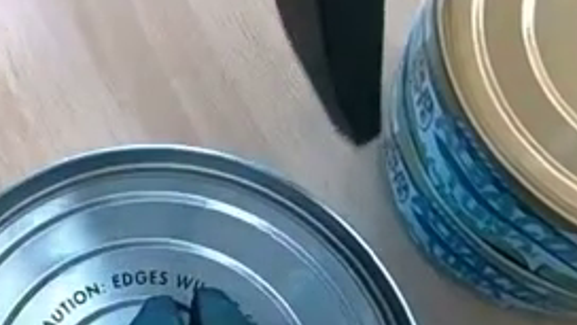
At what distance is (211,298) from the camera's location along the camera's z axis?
0.103 m

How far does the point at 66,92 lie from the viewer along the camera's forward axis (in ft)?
0.545

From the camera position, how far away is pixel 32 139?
0.531 ft

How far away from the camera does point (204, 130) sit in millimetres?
166

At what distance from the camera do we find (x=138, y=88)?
0.168m

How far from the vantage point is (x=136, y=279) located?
0.107 meters

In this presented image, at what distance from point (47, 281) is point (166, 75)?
0.077 m

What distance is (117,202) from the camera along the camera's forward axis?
0.358 feet

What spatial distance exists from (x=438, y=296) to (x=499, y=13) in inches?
2.74

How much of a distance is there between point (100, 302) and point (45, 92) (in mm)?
79

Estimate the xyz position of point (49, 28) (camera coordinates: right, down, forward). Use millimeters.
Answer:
(-61, -35, 171)

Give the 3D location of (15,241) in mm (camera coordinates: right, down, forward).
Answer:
(-43, 12, 104)

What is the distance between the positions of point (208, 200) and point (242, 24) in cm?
7.4

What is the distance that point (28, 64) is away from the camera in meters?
0.168

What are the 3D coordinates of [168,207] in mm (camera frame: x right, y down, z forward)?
(-19, 7, 110)

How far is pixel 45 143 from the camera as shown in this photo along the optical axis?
0.531 ft

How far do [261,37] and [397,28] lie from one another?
0.032 m
